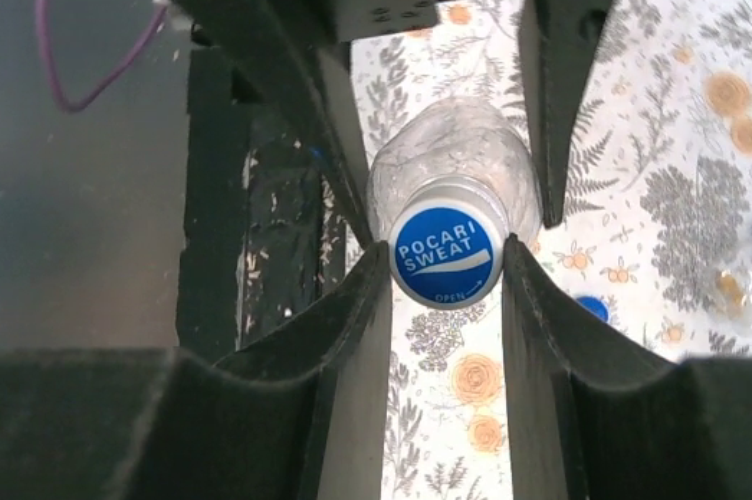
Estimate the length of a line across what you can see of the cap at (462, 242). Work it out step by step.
Actual span: about 2.8 cm
Endpoints: (390, 242), (503, 242)
Span in the image = 503 - 390 = 113 px
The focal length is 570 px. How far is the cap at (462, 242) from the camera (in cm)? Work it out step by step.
Depth = focal length * actual span / span in the image = 570 * 2.8 / 113 = 14.1 cm
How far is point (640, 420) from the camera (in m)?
0.05
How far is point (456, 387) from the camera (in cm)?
45.2
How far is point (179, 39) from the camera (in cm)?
53.1
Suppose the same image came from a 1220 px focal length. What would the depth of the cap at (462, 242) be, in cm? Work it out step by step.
Depth = focal length * actual span / span in the image = 1220 * 2.8 / 113 = 30.2 cm
